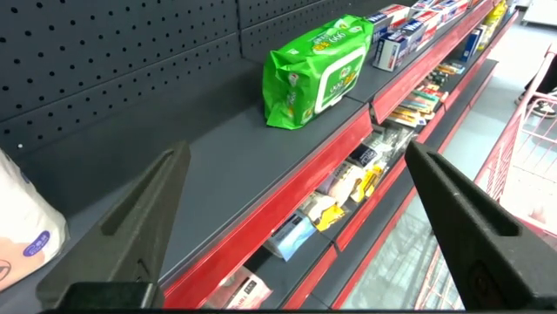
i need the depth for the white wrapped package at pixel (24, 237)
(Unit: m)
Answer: I'd say 0.256 m.
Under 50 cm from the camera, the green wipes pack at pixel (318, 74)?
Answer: Yes
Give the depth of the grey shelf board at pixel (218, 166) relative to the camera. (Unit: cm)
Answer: 36.2 cm.
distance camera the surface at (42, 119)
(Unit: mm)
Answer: Somewhere near 402 mm.
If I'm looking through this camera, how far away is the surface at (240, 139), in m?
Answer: The camera is 0.403 m from the surface at (240, 139).
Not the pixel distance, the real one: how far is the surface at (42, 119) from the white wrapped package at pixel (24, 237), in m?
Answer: I get 0.221 m.
